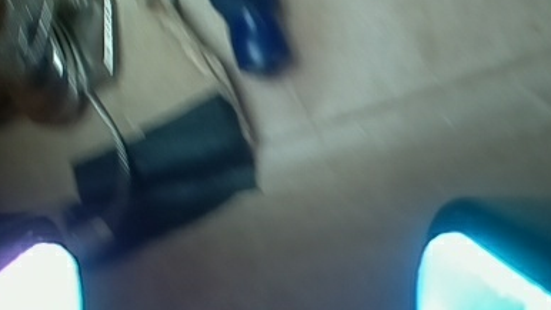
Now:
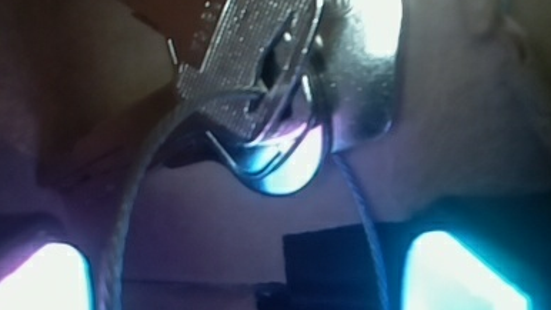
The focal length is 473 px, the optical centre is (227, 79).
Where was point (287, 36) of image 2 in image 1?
[38, 15]
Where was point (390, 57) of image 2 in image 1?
[107, 26]
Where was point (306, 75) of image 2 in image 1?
[54, 38]
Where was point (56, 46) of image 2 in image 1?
out of view
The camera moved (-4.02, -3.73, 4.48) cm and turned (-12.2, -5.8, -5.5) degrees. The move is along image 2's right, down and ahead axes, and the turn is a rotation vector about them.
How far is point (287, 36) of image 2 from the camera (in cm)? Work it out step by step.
In image 1: (38, 15)
Lens distortion: small
Without the rotation = (38, 15) rotated by (12.2, 5.8, 5.5) degrees = (95, -104)
Parallax in x = 95 − 287 = -192 px
Pixels from centre = 95 − 227 = -132 px
Depth = (focal length × move right − pixels from centre × move ahead) / parallax = (473 × (-4.02) − (-132) × 4.48) / (-192) = (-1901.46 − (-591.36)) / (-192) = -1310.1 / (-192) = 6.8 cm
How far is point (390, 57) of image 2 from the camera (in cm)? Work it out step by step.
In image 1: (107, 26)
Lens distortion: small
Without the rotation = (107, 26) rotated by (12.2, 5.8, 5.5) degrees = (163, -87)
Parallax in x = 163 − 390 = -227 px
Pixels from centre = 163 − 227 = -64 px
Depth = (focal length × move right − pixels from centre × move ahead) / parallax = (473 × (-4.02) − (-64) × 4.48) / (-227) = (-1901.46 − (-286.72)) / (-227) = -1614.74 / (-227) = 7.1 cm
